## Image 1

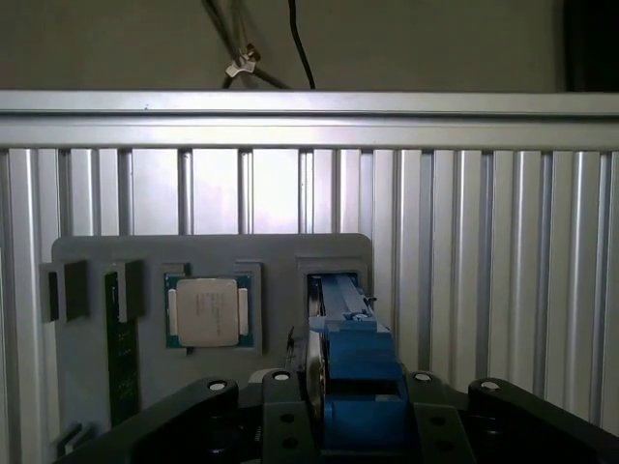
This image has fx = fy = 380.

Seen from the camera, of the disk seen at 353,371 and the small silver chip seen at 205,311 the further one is the small silver chip.
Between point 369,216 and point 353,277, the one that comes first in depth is point 353,277.
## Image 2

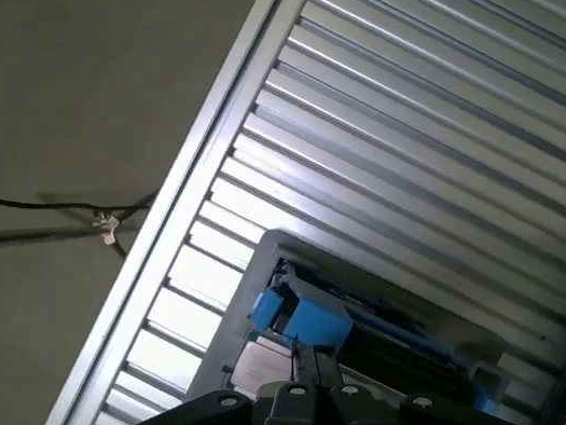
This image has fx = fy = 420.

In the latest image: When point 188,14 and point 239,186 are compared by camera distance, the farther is point 188,14.
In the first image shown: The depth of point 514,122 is 25.2 cm.
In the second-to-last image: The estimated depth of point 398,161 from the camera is 25.0 cm.
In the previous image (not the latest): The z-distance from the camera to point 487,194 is 25.2 cm.
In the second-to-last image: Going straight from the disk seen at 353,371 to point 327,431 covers 1.7 cm.
